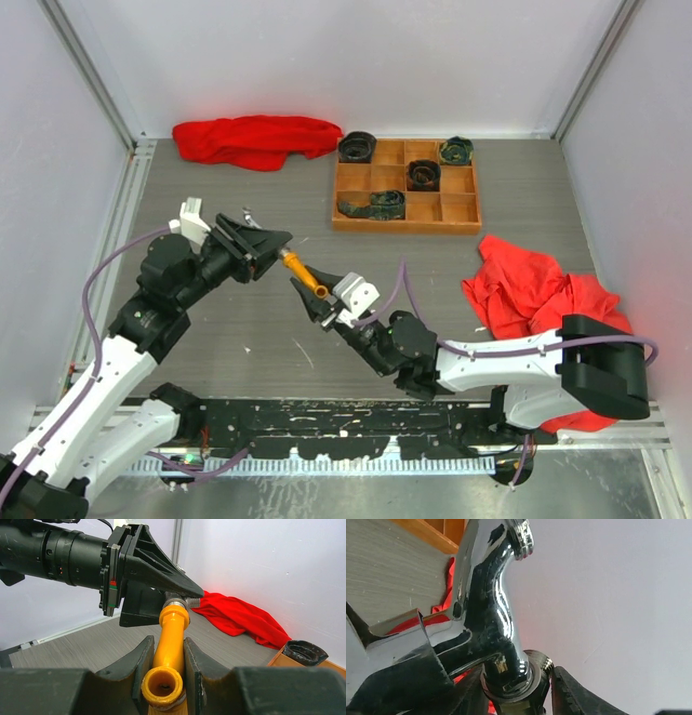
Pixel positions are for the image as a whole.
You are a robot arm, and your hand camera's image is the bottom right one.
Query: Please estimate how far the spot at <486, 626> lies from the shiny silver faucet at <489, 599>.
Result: 1.2 cm
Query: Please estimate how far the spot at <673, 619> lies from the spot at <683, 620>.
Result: 2.3 cm
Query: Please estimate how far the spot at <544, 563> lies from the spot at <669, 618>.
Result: 39.3 cm
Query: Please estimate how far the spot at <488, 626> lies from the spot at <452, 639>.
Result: 1.4 cm
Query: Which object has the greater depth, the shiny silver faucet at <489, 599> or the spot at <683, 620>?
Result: The spot at <683, 620>
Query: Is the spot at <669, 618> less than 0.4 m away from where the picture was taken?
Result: No
